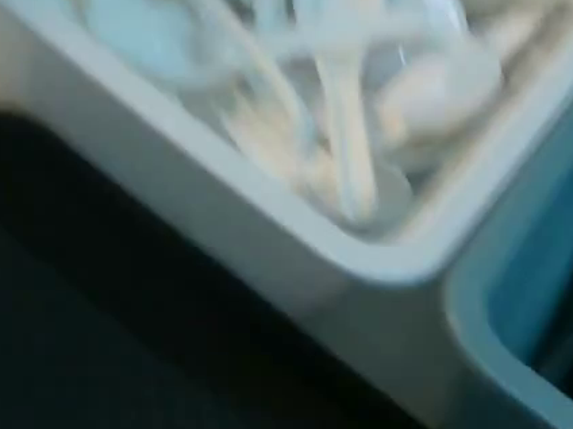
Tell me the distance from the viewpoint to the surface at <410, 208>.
44.5 centimeters.
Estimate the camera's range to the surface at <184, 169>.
42.6 centimeters.
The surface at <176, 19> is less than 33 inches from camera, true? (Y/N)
Y.
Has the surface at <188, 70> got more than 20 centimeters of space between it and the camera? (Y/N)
Y.
